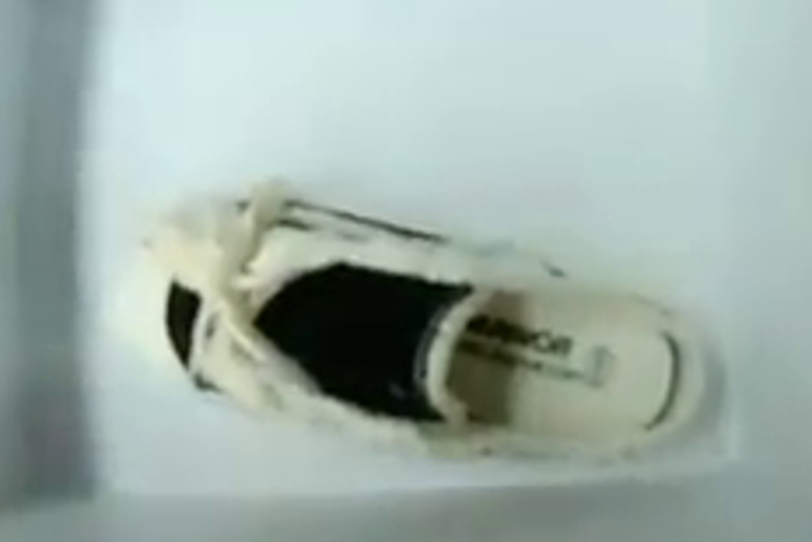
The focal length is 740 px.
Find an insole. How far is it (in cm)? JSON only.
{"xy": [554, 361], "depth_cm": 31.6}
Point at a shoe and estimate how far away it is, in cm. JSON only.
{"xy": [320, 316], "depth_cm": 28.1}
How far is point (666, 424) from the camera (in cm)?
30.8
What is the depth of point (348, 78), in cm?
33.8
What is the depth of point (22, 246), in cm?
33.5
